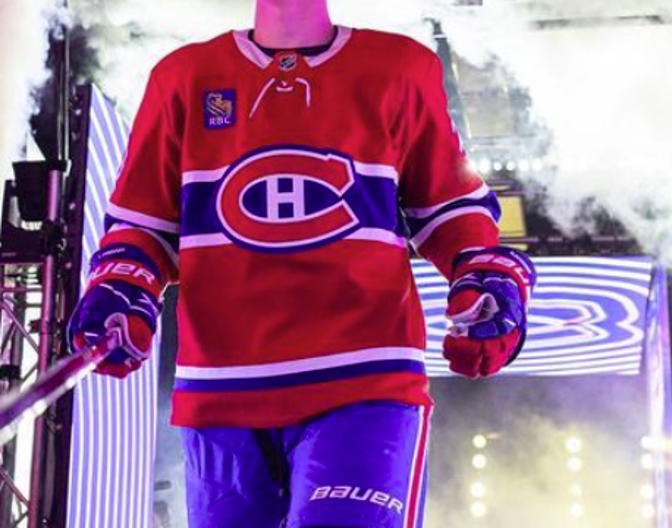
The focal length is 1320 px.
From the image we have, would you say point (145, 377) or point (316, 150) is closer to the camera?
point (316, 150)

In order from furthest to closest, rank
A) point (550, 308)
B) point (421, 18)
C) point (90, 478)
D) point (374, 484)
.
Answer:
point (550, 308) > point (421, 18) > point (90, 478) > point (374, 484)

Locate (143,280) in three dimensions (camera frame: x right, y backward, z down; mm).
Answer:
(-319, -2192, 28)

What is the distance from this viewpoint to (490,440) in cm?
1170

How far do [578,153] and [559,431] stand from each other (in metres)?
4.64

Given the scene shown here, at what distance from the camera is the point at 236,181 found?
213 centimetres

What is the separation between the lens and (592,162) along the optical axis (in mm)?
7510

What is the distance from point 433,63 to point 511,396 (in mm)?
9734

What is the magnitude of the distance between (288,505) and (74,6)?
473 centimetres

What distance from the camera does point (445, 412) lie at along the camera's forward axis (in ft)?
38.5

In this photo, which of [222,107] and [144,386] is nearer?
[222,107]

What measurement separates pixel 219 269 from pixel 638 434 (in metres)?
9.84

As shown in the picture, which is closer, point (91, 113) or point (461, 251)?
point (461, 251)

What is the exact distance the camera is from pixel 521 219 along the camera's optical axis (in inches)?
297

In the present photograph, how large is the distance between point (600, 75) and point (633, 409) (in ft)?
16.6

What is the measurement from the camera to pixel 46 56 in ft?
20.1

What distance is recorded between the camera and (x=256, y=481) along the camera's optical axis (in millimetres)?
2047

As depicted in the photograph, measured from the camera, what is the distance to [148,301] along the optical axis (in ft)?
7.12

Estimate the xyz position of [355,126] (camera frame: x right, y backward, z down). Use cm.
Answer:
(3, -214, -22)

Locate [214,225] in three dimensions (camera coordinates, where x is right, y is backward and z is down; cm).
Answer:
(-19, -213, -6)

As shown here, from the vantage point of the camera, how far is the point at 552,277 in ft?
25.5

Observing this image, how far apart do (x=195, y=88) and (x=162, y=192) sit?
0.63ft

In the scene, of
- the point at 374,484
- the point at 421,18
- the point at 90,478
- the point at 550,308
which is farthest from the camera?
the point at 550,308
